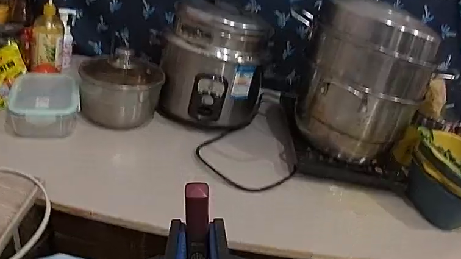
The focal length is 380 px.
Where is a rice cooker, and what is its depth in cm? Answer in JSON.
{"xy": [214, 54], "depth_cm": 75.3}
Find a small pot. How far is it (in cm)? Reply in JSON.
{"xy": [122, 85], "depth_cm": 73.7}
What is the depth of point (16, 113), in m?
0.647
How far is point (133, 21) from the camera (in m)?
1.046
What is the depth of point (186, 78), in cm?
78.6
